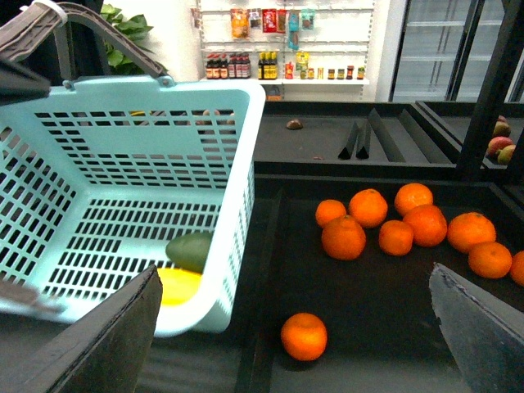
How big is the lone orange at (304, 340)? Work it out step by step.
True size: about 7.3 cm
Opposite edges: (304, 313), (304, 361)
Size in pixels = 361 - 313 = 48 px
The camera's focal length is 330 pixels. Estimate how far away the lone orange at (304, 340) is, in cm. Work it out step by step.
Depth = focal length * true size / size in pixels = 330 * 7.3 / 48 = 50.2 cm
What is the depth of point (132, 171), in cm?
51.4
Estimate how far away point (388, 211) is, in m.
0.879
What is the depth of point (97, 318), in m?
0.074
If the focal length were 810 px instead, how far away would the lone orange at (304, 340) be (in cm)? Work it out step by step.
Depth = focal length * true size / size in pixels = 810 * 7.3 / 48 = 123.2 cm
